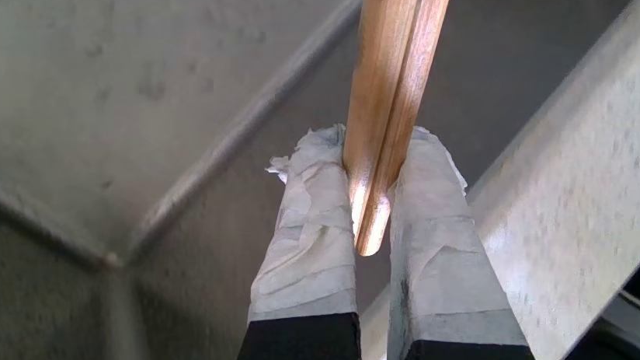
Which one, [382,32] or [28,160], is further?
[28,160]

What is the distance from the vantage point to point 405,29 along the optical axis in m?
0.084

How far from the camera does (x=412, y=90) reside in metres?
0.096

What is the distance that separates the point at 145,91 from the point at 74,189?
81mm

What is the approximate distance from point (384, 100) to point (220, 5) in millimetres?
285

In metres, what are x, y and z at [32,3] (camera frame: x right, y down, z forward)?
(-0.169, -0.104, 0.291)

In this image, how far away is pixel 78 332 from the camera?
0.880 feet

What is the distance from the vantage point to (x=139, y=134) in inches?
13.68

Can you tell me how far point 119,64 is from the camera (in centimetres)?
32.8

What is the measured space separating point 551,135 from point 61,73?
28.2 centimetres

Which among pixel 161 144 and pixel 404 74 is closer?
pixel 404 74

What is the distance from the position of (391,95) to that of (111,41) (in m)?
0.279

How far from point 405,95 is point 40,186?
0.304 m

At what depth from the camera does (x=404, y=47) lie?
0.285 ft

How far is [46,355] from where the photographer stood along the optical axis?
23.4 cm

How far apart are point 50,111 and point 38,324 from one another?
0.136 metres

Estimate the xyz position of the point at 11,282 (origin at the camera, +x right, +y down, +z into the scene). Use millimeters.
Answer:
(-162, 54, 262)

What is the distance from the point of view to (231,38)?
1.174ft

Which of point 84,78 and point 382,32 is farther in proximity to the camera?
point 84,78

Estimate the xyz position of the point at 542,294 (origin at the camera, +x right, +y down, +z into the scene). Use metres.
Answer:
(0.089, 0.046, 0.203)

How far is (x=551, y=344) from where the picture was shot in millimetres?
211
